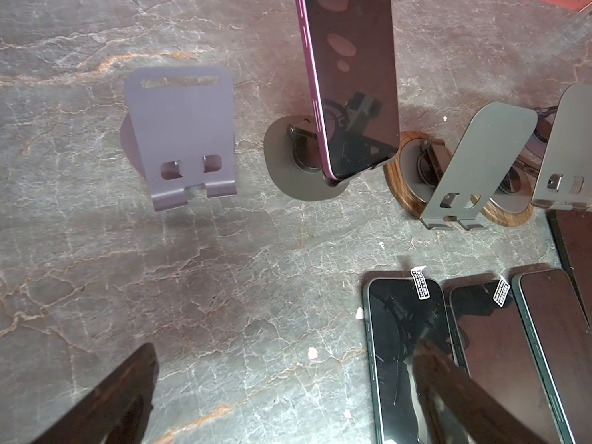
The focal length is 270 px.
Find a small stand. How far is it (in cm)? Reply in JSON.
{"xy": [292, 150], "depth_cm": 24.4}
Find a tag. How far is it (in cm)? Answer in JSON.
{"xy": [420, 281], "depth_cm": 22.5}
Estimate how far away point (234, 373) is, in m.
0.177
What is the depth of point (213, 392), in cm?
17.1
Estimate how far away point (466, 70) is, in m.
0.361
